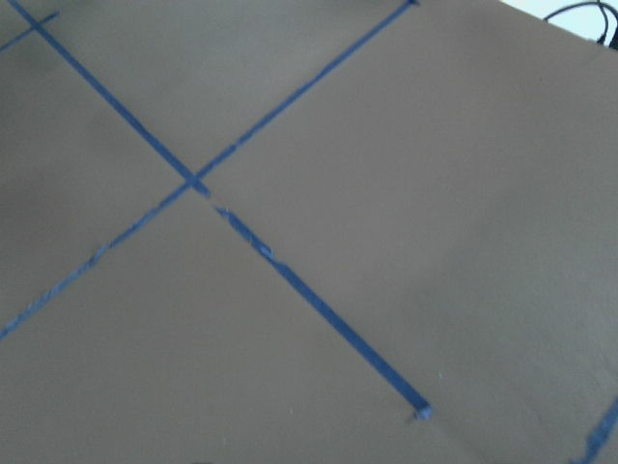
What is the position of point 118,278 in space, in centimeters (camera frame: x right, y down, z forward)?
(-17.9, 4.5, 41.7)

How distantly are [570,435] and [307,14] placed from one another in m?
0.52

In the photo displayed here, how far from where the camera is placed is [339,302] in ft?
1.24

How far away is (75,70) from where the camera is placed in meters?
0.58

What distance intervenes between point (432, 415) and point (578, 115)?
0.32 m

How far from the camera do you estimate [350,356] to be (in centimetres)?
35.3

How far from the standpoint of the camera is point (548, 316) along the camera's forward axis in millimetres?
347

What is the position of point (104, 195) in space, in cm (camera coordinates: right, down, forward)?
(-21.6, -3.6, 46.9)

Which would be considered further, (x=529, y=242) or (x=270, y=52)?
(x=270, y=52)

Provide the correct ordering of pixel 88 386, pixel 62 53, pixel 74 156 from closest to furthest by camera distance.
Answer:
pixel 88 386
pixel 74 156
pixel 62 53

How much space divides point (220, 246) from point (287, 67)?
0.781ft

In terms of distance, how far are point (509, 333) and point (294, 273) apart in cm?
18.0

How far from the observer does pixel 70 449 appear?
348mm

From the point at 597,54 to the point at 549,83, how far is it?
65 mm

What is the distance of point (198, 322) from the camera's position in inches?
15.15

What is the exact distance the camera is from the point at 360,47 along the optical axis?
521 mm

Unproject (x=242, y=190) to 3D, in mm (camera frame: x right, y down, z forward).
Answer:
(-67, -40, 446)

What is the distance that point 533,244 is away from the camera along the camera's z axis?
14.83 inches

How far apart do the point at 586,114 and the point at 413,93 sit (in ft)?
0.55

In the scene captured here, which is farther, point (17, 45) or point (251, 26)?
point (17, 45)

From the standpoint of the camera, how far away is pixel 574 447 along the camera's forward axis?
30.3 cm

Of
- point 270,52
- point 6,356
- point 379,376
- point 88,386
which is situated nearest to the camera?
point 379,376

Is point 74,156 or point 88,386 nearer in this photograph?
point 88,386
